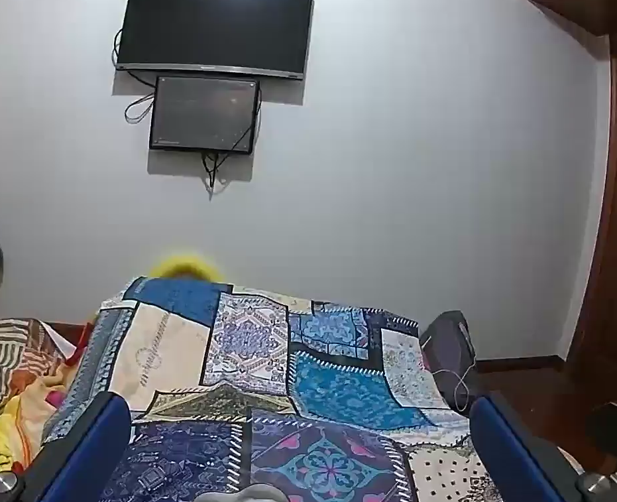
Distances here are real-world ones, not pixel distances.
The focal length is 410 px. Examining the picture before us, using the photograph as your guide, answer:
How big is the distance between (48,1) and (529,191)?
2.43 m

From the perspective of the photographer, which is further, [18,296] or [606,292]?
[606,292]

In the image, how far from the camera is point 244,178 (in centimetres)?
158.4

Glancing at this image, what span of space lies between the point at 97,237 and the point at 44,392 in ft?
3.42

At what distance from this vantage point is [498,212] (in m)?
1.82

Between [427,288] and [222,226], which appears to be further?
[427,288]

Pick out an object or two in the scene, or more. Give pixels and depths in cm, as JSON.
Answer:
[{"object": "patchwork cloth", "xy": [352, 383], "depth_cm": 82.3}, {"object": "TV", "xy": [214, 26], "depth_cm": 137.0}]

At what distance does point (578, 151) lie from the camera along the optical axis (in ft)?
6.08

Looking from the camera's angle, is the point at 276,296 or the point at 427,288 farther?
the point at 427,288

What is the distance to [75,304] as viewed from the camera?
1545mm

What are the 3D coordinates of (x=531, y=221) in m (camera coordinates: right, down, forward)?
(1.147, -0.166, 1.873)

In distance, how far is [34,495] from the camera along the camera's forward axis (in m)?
0.06

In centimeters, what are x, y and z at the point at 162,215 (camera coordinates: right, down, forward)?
(-58.3, -14.6, 155.4)

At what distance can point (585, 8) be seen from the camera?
1494 millimetres

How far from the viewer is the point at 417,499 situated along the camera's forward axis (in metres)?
0.41

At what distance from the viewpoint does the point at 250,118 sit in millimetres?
1464

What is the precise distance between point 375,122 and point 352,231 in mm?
470

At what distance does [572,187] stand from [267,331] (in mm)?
1918
